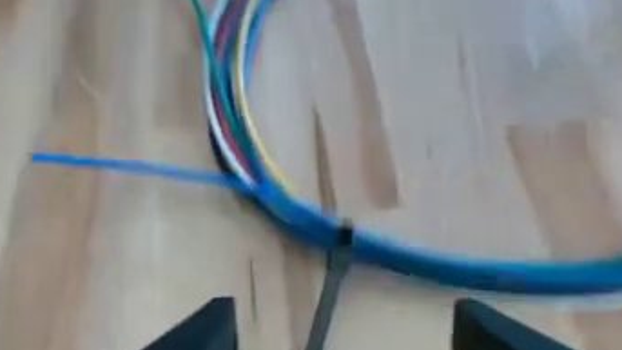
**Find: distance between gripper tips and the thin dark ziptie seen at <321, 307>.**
7.4 centimetres

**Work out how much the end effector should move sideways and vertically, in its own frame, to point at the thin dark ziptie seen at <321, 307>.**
left: 0.2 centimetres; down: 3.2 centimetres

